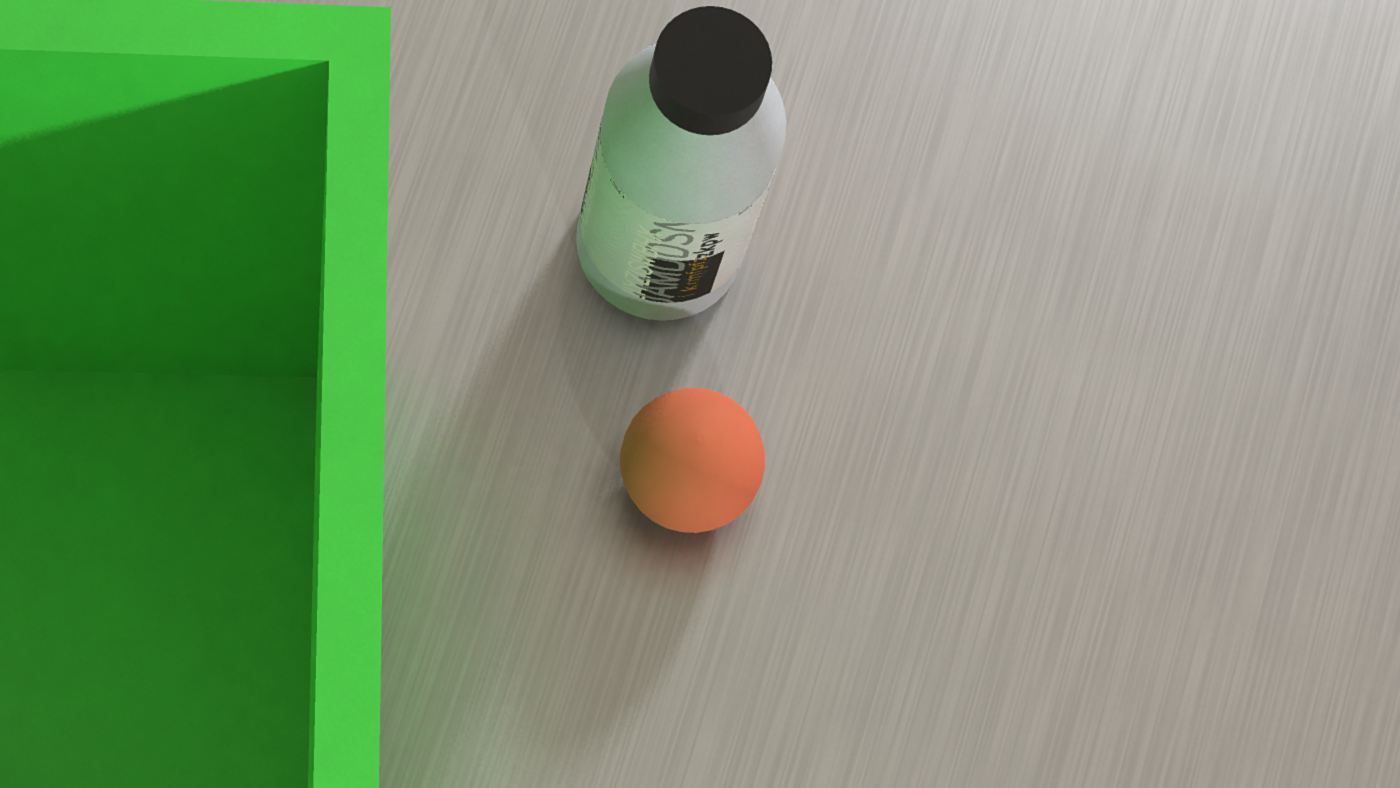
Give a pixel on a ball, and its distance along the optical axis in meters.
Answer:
[692,460], 0.935 meters

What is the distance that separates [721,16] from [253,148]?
13.5 centimetres

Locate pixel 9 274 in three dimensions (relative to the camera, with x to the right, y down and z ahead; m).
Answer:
(-0.176, -0.030, 0.887)

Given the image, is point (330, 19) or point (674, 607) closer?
point (330, 19)

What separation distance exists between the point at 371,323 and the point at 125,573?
0.225 m

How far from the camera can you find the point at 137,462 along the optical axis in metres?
0.954

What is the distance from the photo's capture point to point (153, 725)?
931 millimetres

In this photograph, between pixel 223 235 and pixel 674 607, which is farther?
pixel 674 607

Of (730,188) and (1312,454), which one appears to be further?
(1312,454)

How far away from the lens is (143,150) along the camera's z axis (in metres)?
0.810

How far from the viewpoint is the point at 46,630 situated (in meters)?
0.936

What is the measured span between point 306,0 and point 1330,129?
304 mm

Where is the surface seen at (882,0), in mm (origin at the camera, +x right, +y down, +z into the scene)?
(54, -116, 1028)

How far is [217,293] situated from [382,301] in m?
0.166

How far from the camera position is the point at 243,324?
92.5cm

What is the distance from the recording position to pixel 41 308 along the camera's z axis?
91.1 centimetres

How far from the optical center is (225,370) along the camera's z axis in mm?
961

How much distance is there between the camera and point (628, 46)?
1.013 meters
